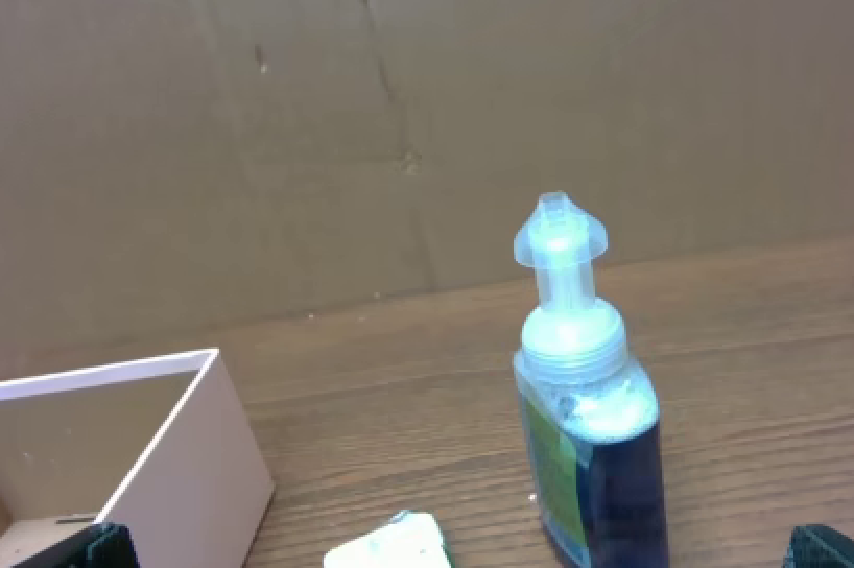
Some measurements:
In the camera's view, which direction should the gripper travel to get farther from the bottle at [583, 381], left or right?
left
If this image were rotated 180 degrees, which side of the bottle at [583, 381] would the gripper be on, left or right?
right
